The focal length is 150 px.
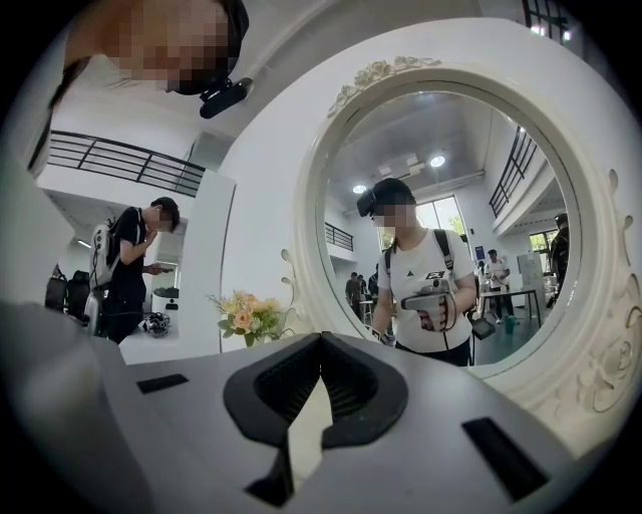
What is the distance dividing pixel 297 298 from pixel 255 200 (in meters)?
0.535

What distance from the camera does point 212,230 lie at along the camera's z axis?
0.844 m

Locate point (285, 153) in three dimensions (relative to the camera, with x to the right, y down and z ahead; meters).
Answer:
(-0.141, -0.403, 0.514)

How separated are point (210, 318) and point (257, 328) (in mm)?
725

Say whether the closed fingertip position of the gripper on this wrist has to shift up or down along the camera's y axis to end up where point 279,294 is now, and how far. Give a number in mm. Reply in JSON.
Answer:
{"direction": "down", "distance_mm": 41}

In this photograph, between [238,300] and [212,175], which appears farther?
[212,175]

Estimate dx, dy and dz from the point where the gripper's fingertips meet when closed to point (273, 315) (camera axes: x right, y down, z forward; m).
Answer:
(-0.099, 0.076, 0.206)

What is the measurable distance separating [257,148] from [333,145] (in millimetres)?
824

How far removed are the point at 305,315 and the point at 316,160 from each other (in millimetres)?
332

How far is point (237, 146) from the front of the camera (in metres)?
1.632

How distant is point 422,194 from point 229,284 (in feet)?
15.690

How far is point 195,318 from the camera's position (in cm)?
68.5

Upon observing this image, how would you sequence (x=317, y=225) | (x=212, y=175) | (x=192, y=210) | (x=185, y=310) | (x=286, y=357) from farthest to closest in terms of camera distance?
(x=212, y=175)
(x=192, y=210)
(x=185, y=310)
(x=317, y=225)
(x=286, y=357)

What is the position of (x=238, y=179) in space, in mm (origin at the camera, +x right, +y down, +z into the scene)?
(-638, -594, 1002)

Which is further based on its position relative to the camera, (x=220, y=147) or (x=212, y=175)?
(x=220, y=147)

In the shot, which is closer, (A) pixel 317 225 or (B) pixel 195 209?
(A) pixel 317 225

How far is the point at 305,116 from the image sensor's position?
0.481 m

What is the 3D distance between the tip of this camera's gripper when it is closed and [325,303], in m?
0.138

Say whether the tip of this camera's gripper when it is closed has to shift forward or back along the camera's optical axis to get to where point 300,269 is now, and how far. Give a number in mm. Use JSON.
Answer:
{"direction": "forward", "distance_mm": 176}

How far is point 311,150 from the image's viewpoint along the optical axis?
32.1 cm

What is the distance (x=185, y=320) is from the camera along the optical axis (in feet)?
2.101

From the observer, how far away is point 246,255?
0.582 m

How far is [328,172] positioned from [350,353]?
0.361 meters

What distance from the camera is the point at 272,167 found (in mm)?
569

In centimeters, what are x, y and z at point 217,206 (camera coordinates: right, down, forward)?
(-70.8, -34.3, 88.4)

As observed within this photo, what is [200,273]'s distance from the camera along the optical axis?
755mm

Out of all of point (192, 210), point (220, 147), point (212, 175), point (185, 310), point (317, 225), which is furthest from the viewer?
point (220, 147)
